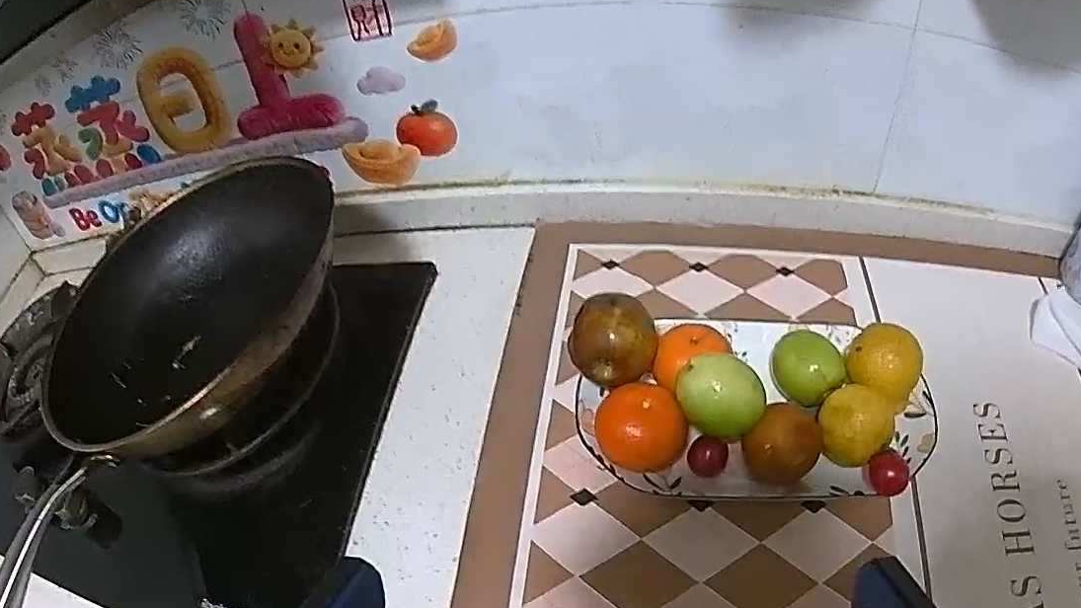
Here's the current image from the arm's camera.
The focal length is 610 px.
**Question:** From where this photo was taken, how far away is the plate? Use a full sentence.
**Answer:** The distance between the lens and the plate is 41.7 cm.

**Question:** From where this photo was taken, how far away is the green apple at (722, 401)? Use a full sentence.
**Answer:** The distance between the lens and the green apple at (722, 401) is 38.3 cm.

**Question:** How wide do my fingers need to spread to hold the green apple at (722, 401)? Use a full sentence.
**Answer:** From the image, the width of the green apple at (722, 401) is estimated at 5.9 cm.

**Question:** So how far is the plate at (914, 441) from the green apple at (722, 401)? Use a full sentence.
**Answer:** The estimated distance from the green apple at (722, 401) to the plate at (914, 441) is 16.5 cm.

